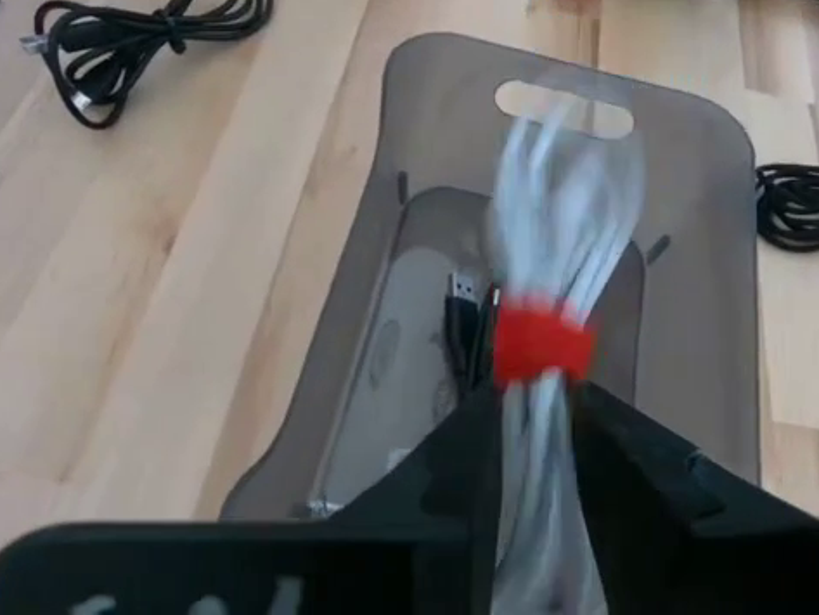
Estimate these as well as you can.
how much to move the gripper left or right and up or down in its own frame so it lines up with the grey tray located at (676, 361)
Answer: right: 7.3 cm; down: 5.8 cm
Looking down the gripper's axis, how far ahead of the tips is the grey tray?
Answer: ~13.6 cm
